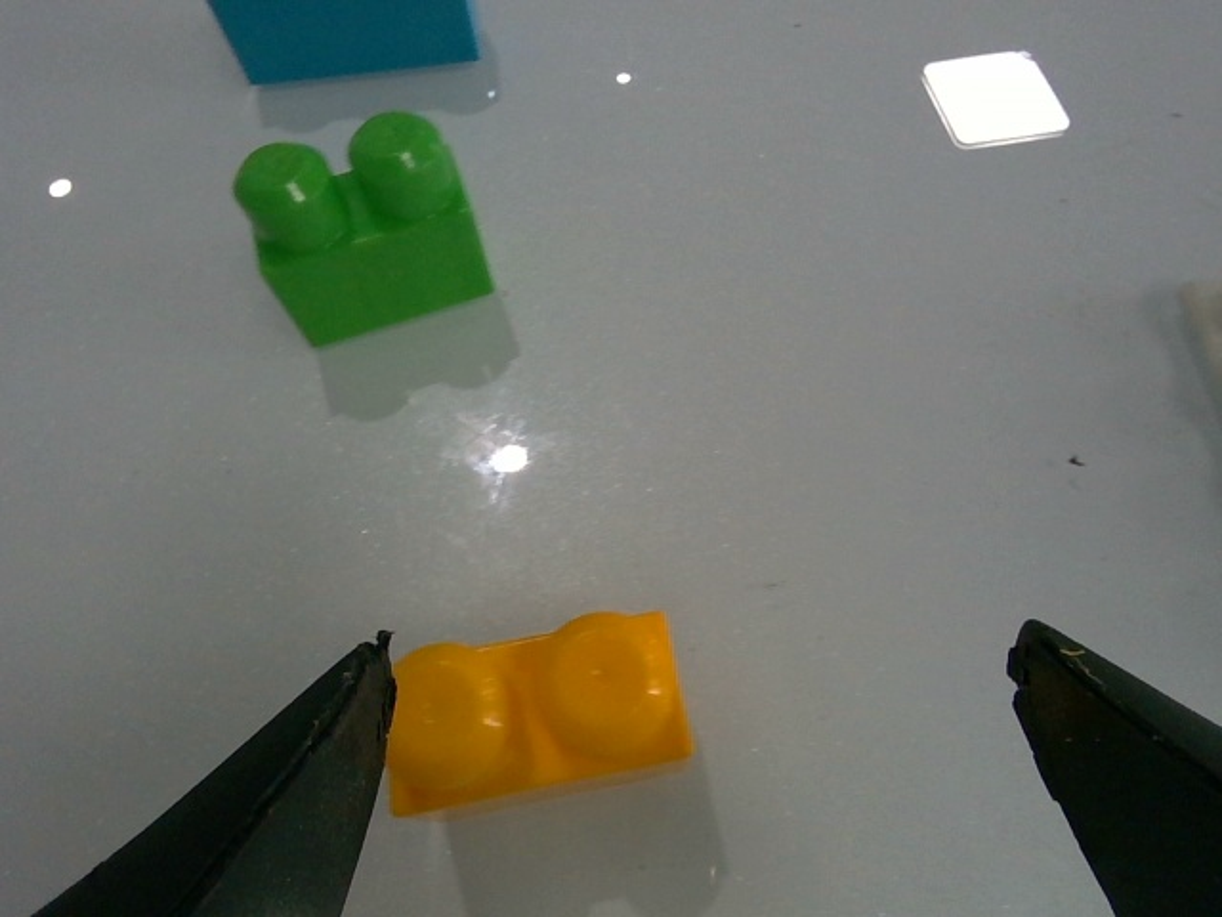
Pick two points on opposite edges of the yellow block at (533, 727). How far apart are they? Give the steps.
Real span ≈ 2.9 cm
Opposite edges: (516, 640), (545, 788)
Span in pixels = sqrt((545 - 516)^2 + (788 - 640)^2) = 151 px
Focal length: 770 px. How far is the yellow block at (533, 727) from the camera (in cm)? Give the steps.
Depth = focal length * real span / span in pixels = 770 * 2.9 / 151 = 14.8 cm
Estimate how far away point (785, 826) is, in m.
0.185
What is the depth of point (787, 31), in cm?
32.0
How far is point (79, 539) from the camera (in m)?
0.226
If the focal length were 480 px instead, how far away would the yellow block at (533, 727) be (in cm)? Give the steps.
Depth = focal length * real span / span in pixels = 480 * 2.9 / 151 = 9.2 cm
